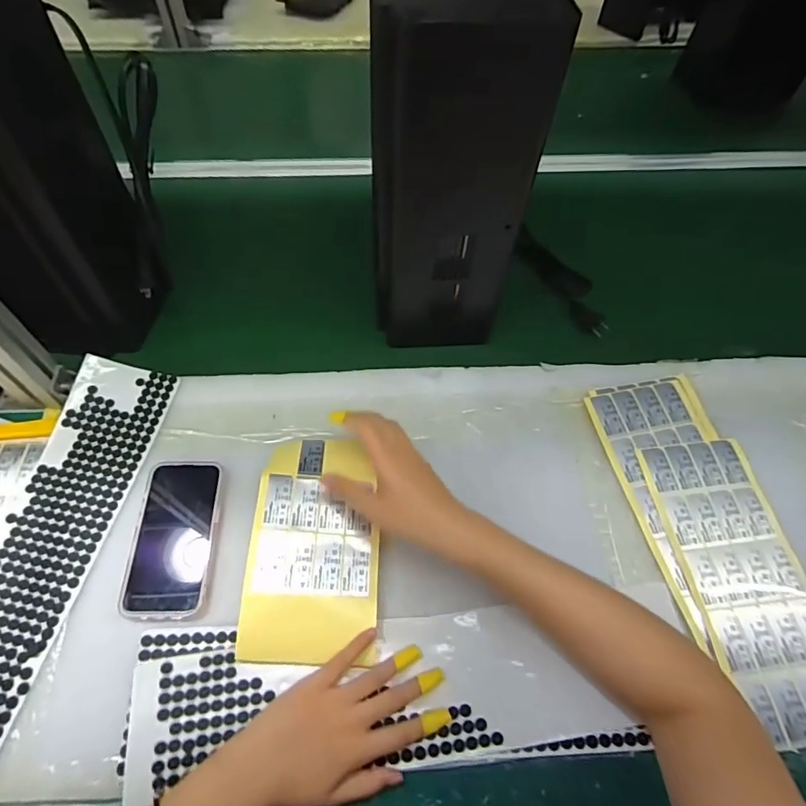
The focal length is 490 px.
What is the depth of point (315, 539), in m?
0.463
